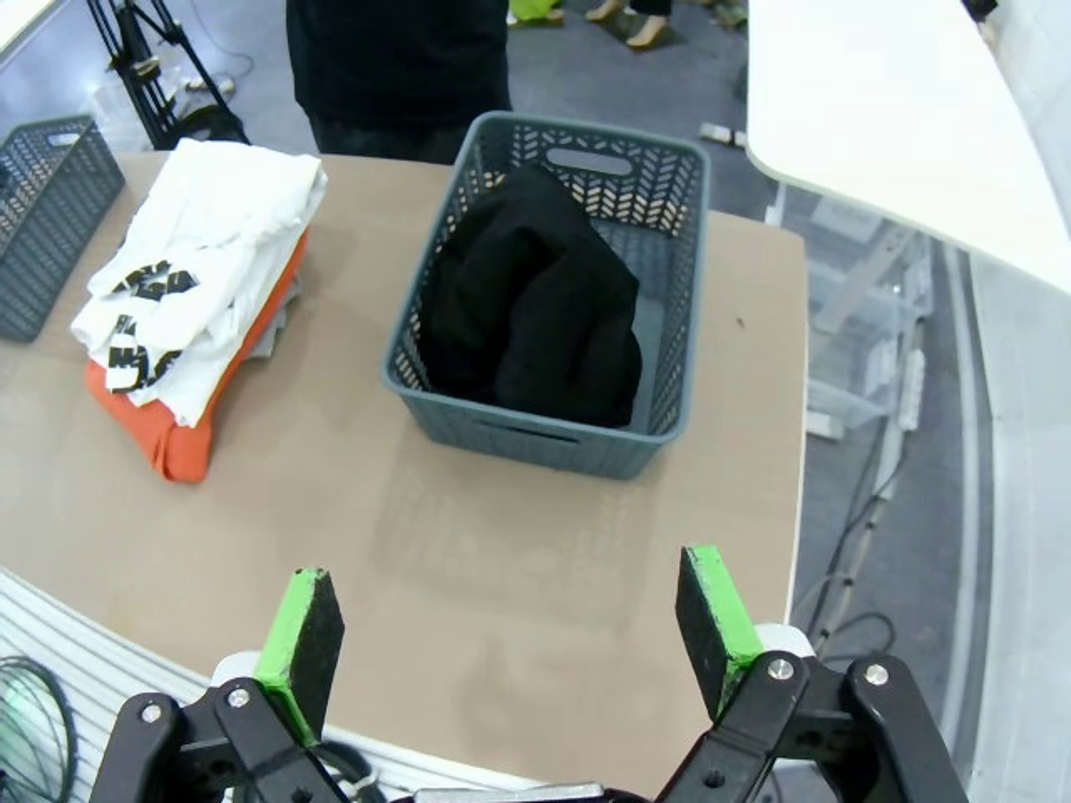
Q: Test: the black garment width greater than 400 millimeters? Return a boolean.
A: false
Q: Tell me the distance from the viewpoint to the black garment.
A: 418 millimeters
